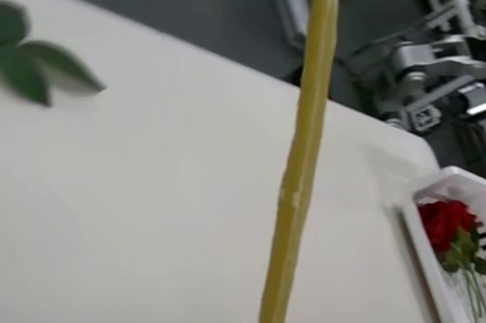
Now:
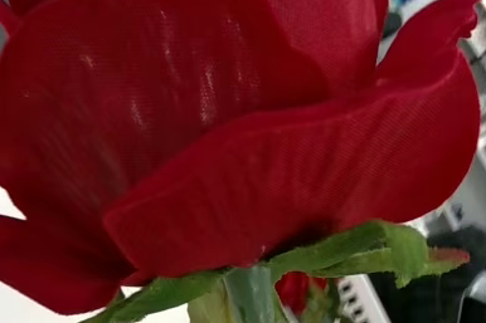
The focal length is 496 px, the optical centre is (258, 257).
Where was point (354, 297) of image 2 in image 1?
out of view
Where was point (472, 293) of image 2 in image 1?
out of view
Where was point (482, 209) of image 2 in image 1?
out of view
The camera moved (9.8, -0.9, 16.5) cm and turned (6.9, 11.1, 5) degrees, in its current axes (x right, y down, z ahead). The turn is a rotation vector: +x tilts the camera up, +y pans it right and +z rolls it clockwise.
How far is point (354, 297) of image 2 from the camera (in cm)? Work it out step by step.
Same point in image 1: out of view, so can't triangulate
Depth ≈ 94.1 cm
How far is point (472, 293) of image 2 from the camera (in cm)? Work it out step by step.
Same point in image 1: out of view, so can't triangulate
Depth ≈ 32.0 cm
